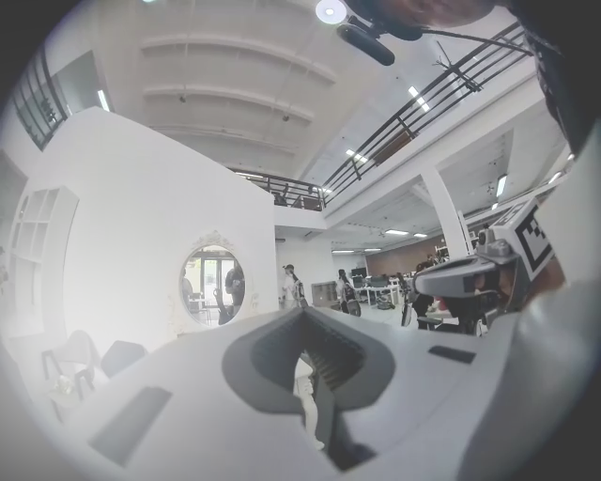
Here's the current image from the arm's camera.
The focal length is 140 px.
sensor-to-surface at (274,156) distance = 5.29 m.
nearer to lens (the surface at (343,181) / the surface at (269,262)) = The surface at (269,262).
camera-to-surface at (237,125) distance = 3.77 m.
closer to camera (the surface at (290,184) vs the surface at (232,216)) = The surface at (232,216).
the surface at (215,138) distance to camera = 3.89 m.
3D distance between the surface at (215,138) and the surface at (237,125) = 0.91 m.
